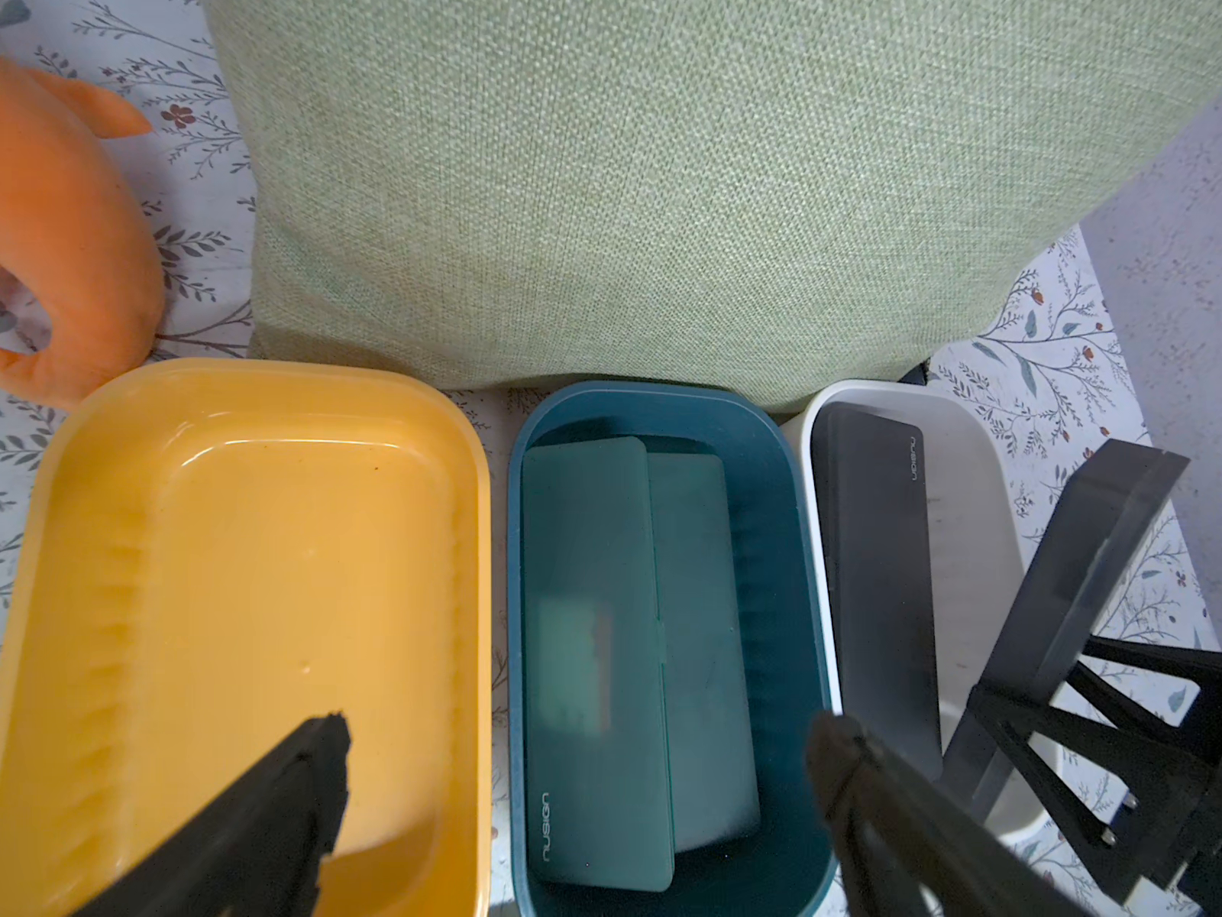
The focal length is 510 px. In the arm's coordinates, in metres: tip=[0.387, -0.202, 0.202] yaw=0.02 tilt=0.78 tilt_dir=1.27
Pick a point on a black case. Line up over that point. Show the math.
Black case: at (880, 588)
Where the gripper would land: (499, 663)
Gap right in the image ≈ 0.222 m
Gap up in the image ≈ 0.030 m
Image right, in the arm's axes = (cos(yaw), sin(yaw)) = (cos(0.02), sin(0.02)) = (1.000, 0.020)
Image up, in the arm's axes = (-sin(yaw), cos(yaw)) = (-0.020, 1.000)
Move = gap right × image right + gap up × image up = 0.222 × (1.000, 0.020) + 0.030 × (-0.020, 1.000) = (0.221, 0.034) m
Goal = tip + move = (0.387, -0.202) + (0.221, 0.034) = (0.608, -0.168) m
Distance to move = √(0.221² + 0.034²) = 0.224 m
Lined up to begin with (within 0.02 m)? 0.224 ≥ 0.02, so no
